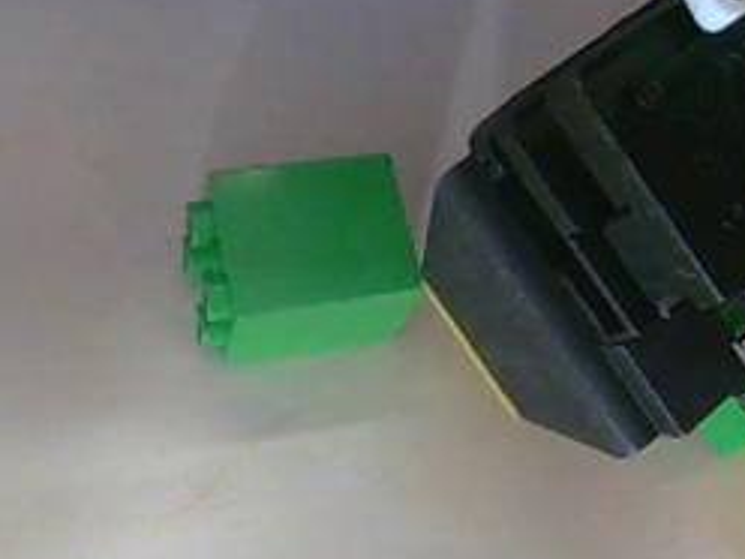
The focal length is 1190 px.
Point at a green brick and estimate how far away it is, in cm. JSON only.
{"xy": [304, 256], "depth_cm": 23.5}
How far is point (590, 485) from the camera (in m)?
0.268
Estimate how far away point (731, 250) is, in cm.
18.1
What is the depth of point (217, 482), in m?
0.246
